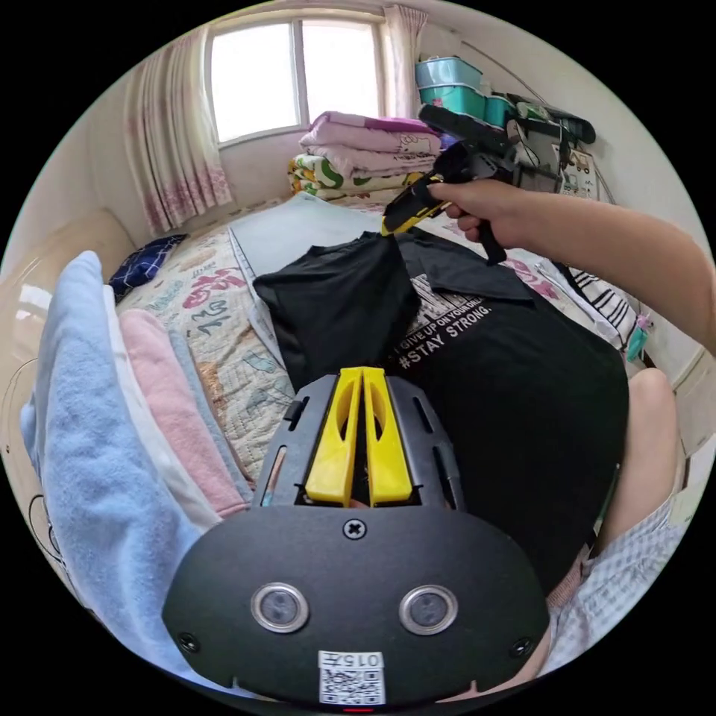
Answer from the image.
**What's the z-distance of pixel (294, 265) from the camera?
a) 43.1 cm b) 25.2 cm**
a

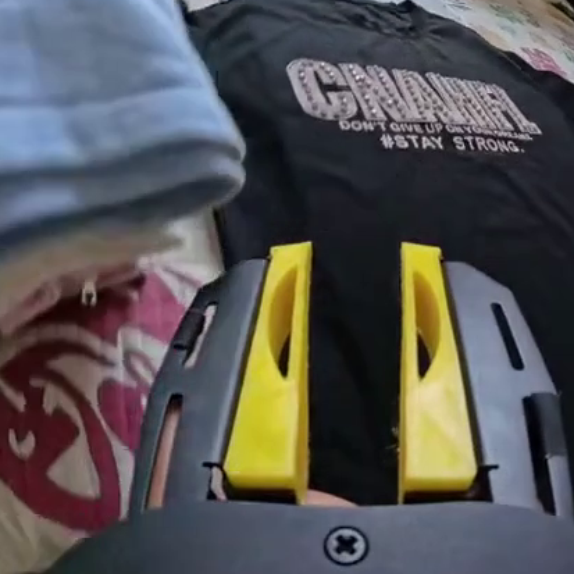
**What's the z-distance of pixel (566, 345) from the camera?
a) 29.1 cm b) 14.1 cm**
a

